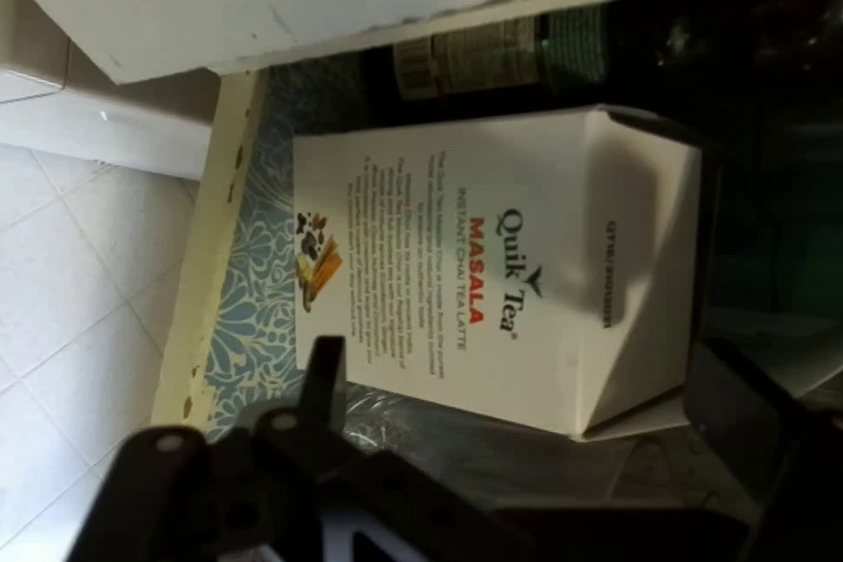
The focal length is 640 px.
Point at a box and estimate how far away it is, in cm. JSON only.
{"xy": [431, 264], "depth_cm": 21.1}
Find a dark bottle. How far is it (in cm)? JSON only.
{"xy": [503, 56], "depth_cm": 23.1}
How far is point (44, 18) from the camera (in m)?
0.270
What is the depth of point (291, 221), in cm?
25.6
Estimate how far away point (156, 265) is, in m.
0.610
